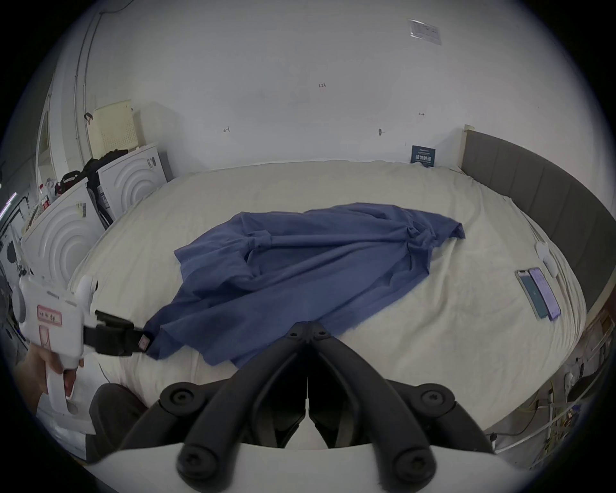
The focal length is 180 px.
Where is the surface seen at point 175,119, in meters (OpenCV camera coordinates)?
(-1.002, -0.960, 0.904)

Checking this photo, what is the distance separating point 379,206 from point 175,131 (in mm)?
1540

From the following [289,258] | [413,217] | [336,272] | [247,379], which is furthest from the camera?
[413,217]

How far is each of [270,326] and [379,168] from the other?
0.824m

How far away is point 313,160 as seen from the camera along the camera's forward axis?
0.925m

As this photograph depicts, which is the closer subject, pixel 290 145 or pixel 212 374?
pixel 212 374

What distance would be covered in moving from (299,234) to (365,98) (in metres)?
0.997

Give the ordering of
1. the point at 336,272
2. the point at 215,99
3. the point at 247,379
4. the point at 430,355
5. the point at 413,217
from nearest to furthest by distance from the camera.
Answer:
the point at 247,379 < the point at 430,355 < the point at 336,272 < the point at 413,217 < the point at 215,99

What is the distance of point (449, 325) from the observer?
8.07 inches

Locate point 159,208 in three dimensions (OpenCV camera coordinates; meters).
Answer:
(-0.654, -0.170, 0.617)

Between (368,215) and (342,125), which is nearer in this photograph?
(368,215)

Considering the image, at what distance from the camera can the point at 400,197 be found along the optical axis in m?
0.513

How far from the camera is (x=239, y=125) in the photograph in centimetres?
95.5

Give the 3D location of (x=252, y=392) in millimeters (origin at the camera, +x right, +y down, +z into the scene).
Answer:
(-19, 50, 48)

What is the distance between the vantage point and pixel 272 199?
1.771ft

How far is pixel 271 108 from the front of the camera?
0.882m

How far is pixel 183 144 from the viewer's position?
103.8 centimetres

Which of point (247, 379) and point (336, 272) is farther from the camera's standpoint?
point (336, 272)

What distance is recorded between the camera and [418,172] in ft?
2.440

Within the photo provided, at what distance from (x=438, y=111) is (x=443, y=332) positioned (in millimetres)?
1259

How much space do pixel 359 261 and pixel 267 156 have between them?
105.5 centimetres

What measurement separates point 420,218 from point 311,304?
312 mm

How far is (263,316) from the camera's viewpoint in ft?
0.724
